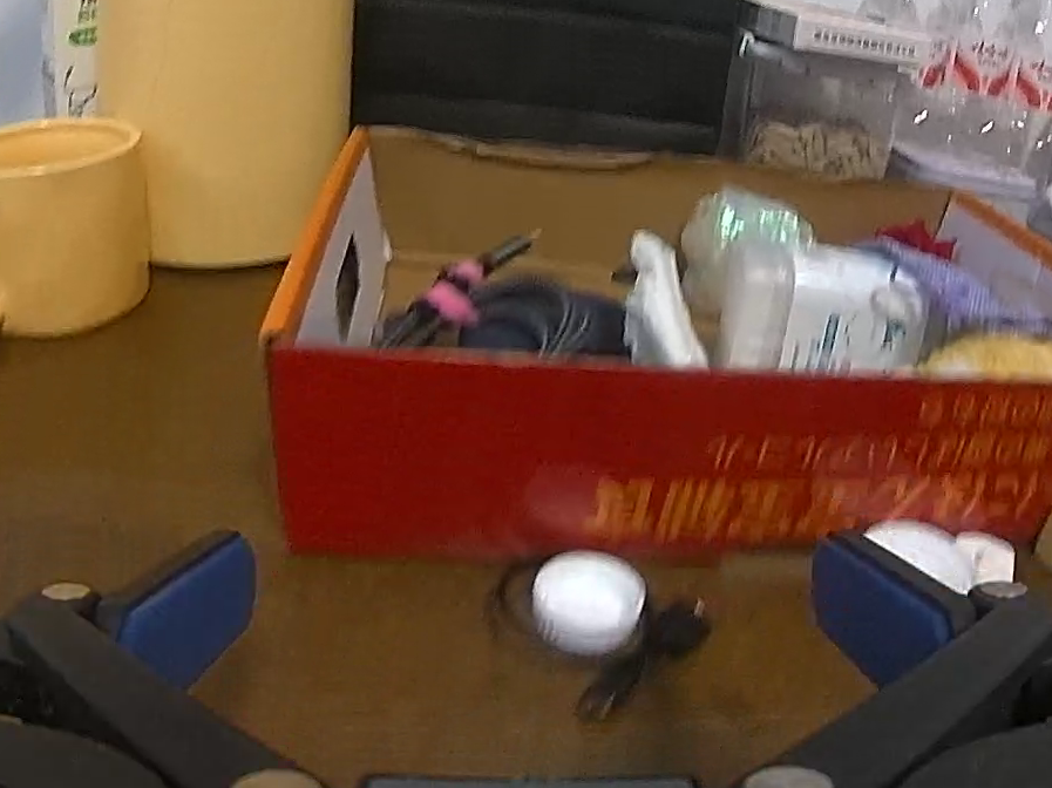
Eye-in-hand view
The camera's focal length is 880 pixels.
<question>To photograph it on a seamless paper sweep, which of the small white bottle cap at pixel [589, 600] or the yellow mug at pixel [42, 219] would need the shorter sheet?</question>
<answer>the small white bottle cap</answer>
<question>Suppose the photo is turned upside down. Does the yellow mug at pixel [42, 219] end up nearer the bottom than the small white bottle cap at pixel [589, 600]?</question>
<answer>yes</answer>
<question>As a shutter curtain closes across the frame starting from the right, which is hidden last, the small white bottle cap at pixel [589, 600] or the yellow mug at pixel [42, 219]?</question>
<answer>the yellow mug</answer>
<question>Suppose the length of the small white bottle cap at pixel [589, 600] minus the length of the yellow mug at pixel [42, 219] came out above zero. Must something have gone wrong?</question>
<answer>yes</answer>
<question>Suppose the picture is mirrored left-to-right. Is the small white bottle cap at pixel [589, 600] then to the left or right of the yellow mug at pixel [42, 219]?</question>
<answer>left</answer>
<question>To drag a selection box from the center of the yellow mug at pixel [42, 219] to the center of the small white bottle cap at pixel [589, 600] in top-origin pixel coordinates, would the y displacement be negative or positive?</question>
<answer>positive</answer>
